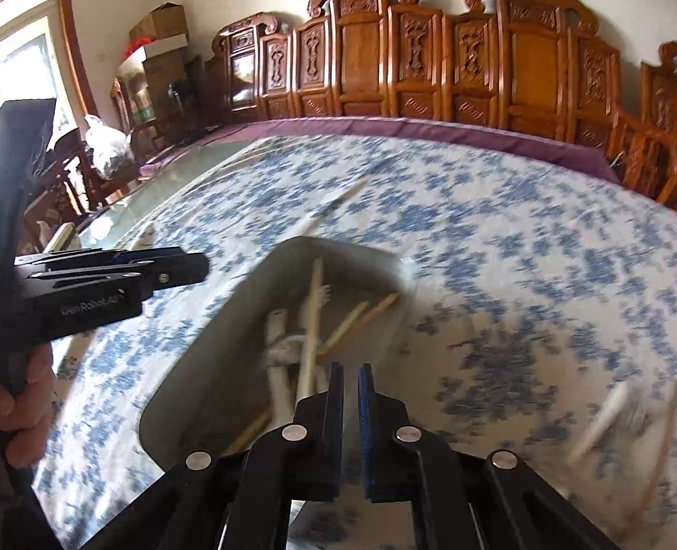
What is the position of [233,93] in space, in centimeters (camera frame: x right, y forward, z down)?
(-60.8, 147.9, -105.6)

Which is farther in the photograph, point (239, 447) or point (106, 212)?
point (106, 212)

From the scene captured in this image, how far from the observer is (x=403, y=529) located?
130 millimetres

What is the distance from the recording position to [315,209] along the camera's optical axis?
0.400m

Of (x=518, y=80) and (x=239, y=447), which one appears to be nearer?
(x=239, y=447)

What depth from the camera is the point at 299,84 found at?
4.136 feet

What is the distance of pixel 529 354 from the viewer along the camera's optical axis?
20.1cm

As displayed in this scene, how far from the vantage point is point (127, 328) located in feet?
0.958

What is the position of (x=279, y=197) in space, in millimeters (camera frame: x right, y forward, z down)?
(-89, 446, -116)

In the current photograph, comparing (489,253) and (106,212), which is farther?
(106,212)

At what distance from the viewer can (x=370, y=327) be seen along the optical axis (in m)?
0.244

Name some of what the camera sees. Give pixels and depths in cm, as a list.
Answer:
- pale chopstick (313,310): 23.2 cm

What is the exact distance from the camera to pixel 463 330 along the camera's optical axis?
23.0 centimetres

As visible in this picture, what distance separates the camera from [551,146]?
783 millimetres

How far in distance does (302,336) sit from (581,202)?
0.441 meters

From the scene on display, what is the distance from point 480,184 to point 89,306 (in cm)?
45.8

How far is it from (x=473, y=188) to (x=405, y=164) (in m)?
0.128

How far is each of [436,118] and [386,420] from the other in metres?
1.231
